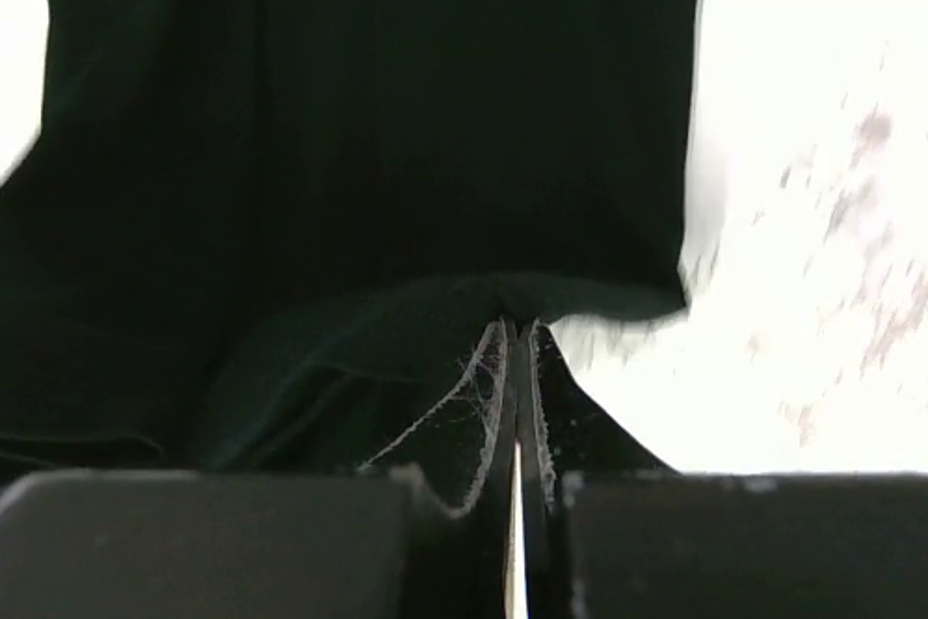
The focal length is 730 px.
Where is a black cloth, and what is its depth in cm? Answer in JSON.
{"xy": [369, 73], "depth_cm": 28.5}
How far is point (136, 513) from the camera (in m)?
0.033
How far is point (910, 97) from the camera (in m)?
0.252
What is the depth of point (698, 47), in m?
0.264
